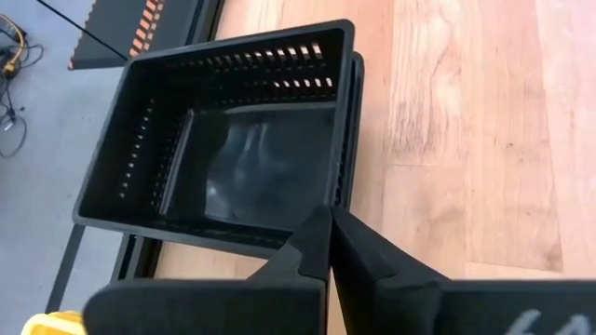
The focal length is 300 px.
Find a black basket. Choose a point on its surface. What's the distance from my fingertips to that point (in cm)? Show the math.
Where the fingertips would meet: at (328, 223), depth ≈ 11.0 cm
Black basket: at (224, 154), depth ≈ 21.9 cm
Ahead = object depth − fingertip depth = 21.9 − 11.0 = 10.9 cm
Right of the fingertips ≈ -6.5 cm
Down from the fingertips ≈ -3.0 cm
Distance = √(ahead² + right² + down²) = √(10.9² + (-6.5)² + (-3.0)²) = 13.0 cm
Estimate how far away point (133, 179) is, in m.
0.201
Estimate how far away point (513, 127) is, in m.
0.184
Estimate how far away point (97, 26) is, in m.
1.709
